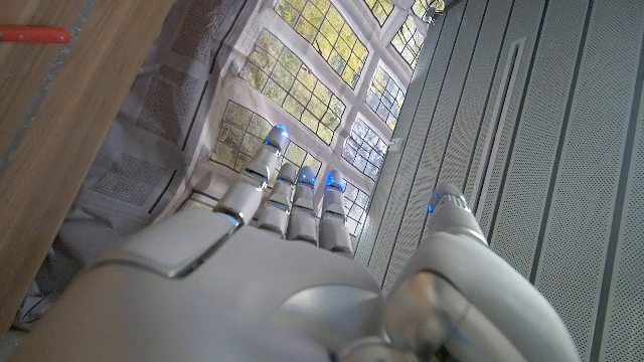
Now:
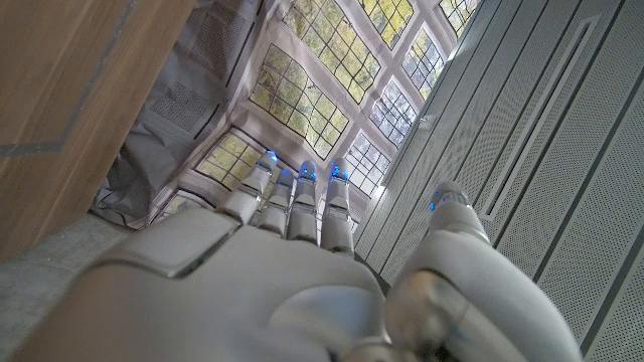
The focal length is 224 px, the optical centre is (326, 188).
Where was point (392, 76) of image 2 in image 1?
[358, 113]
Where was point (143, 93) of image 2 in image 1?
[79, 174]
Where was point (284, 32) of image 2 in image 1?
[241, 87]
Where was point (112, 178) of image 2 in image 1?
[43, 279]
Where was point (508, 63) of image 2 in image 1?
[458, 84]
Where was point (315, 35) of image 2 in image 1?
[275, 86]
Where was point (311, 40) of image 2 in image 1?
[271, 91]
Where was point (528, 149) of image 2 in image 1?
[493, 160]
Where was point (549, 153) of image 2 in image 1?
[513, 161]
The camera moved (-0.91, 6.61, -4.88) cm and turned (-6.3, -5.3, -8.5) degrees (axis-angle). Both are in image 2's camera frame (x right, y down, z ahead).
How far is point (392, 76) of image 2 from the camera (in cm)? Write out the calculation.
Match in image 1: (358, 113)
Lens distortion: small, but non-square pixels can throw off triangulation
Estimated depth ≈ 85.1 cm
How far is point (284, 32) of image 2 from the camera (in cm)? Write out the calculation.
Match in image 1: (241, 87)
Lens distortion: small, but non-square pixels can throw off triangulation
Estimated depth ≈ 64.3 cm
